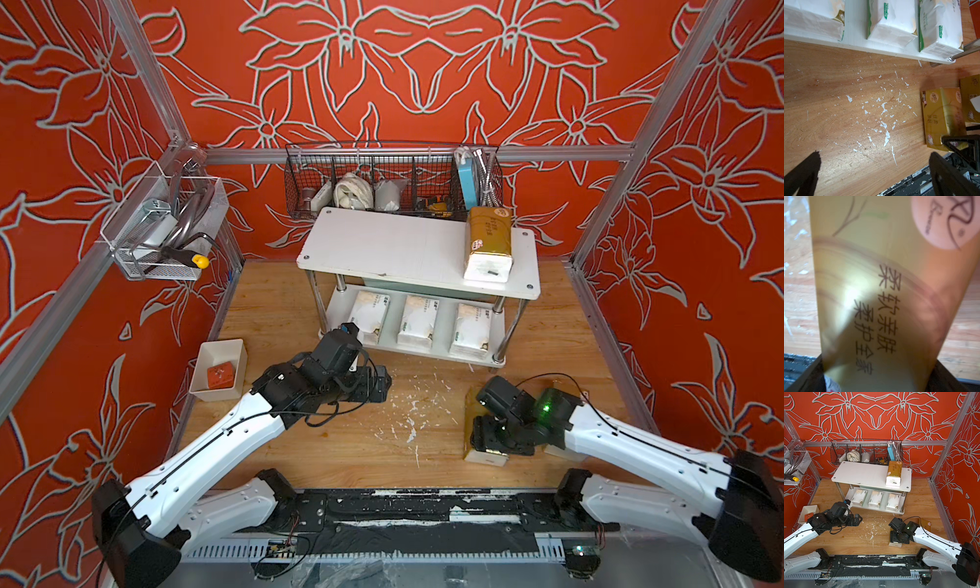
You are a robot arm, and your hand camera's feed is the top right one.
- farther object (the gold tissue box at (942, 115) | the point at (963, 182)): gold tissue box at (942, 115)
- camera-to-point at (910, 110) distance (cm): 33.8
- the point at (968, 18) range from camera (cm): 53.1
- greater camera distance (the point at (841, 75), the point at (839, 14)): point at (841, 75)
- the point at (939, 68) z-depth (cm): 41.0
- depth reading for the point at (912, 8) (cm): 20.8
